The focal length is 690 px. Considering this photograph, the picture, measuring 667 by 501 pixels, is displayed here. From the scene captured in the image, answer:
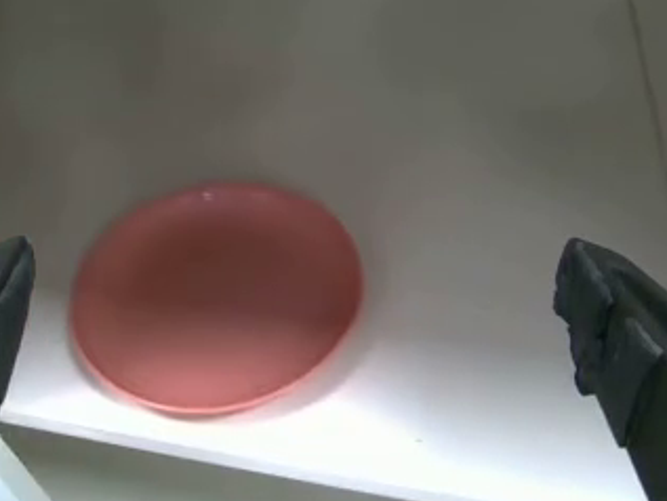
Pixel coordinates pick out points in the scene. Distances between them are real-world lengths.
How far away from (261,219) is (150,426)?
0.438ft

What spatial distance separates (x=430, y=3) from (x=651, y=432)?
20.01 inches

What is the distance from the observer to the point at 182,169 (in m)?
0.459

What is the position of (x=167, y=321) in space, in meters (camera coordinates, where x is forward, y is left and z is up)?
(0.364, 0.090, -0.039)

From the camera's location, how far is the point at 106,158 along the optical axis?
468 mm

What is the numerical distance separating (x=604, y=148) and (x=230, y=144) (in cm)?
23.8

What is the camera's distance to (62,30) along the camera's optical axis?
1.868 feet

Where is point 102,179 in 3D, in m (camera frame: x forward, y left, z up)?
(0.456, 0.157, 0.047)

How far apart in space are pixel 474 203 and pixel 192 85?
0.230 m

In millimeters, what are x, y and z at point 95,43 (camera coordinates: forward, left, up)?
(554, 195, 169)

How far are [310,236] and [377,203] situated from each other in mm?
61

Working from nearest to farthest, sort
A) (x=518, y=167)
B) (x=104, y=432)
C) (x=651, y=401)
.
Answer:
(x=651, y=401) < (x=104, y=432) < (x=518, y=167)

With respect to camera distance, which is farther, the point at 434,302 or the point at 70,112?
the point at 70,112

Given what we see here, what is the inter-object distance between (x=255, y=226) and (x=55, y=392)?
14.5 centimetres

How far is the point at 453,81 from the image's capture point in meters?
0.501

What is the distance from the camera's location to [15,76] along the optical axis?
0.537 m

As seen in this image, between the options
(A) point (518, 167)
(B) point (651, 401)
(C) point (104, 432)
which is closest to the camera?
(B) point (651, 401)

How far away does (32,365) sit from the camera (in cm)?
36.6

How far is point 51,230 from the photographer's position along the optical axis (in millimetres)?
430

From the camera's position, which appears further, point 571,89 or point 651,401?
point 571,89

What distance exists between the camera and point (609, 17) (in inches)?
21.07

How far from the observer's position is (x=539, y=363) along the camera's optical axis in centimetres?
35.9

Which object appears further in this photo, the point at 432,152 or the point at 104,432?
the point at 432,152
